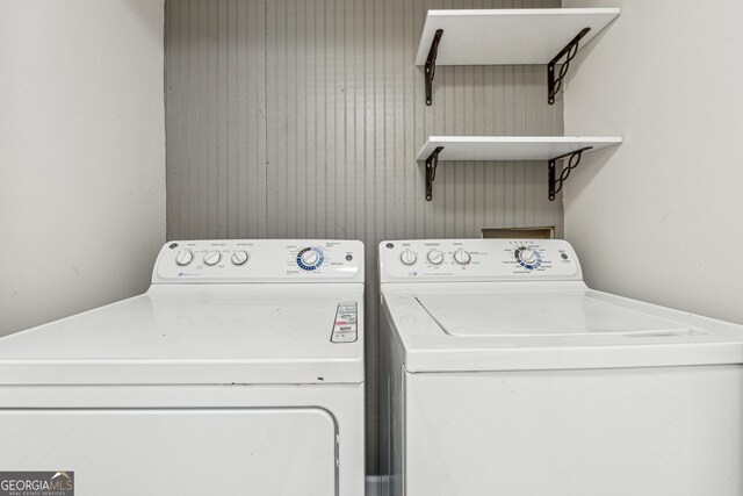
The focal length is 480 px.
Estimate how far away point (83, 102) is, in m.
1.20
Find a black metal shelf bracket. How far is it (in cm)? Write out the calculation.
Position in the image: (564, 66)
Edge pixels: (547, 100), (583, 28)
Size in pixels = sqrt((583 - 547)^2 + (100 - 28)^2) = 80 px
Physical size: about 26.5 cm
Depth = focal length * physical size / size in pixels = 480 * 26.5 / 80 = 159.0 cm
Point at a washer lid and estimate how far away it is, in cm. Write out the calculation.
Position in the image: (541, 315)
Edge pixels: (418, 301), (699, 331)
Size in pixels = sqrt((699 - 418)^2 + (331 - 301)^2) = 283 px
Physical size: about 59.0 cm
Depth = focal length * physical size / size in pixels = 480 * 59.0 / 283 = 100.1 cm
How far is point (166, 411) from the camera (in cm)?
76.4
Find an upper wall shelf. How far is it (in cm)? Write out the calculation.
Position in the image: (509, 38)
Edge pixels: (418, 45), (618, 13)
Size in pixels = sqrt((618 - 418)^2 + (45 - 13)^2) = 203 px
Physical size: about 59.4 cm
Depth = focal length * physical size / size in pixels = 480 * 59.4 / 203 = 140.5 cm
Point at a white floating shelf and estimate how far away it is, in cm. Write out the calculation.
Position in the image: (510, 148)
Edge pixels: (419, 152), (621, 141)
Size in pixels = sqrt((621 - 419)^2 + (152 - 141)^2) = 202 px
Physical size: about 58.9 cm
Depth = focal length * physical size / size in pixels = 480 * 58.9 / 202 = 140.0 cm
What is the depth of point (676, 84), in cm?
109.1
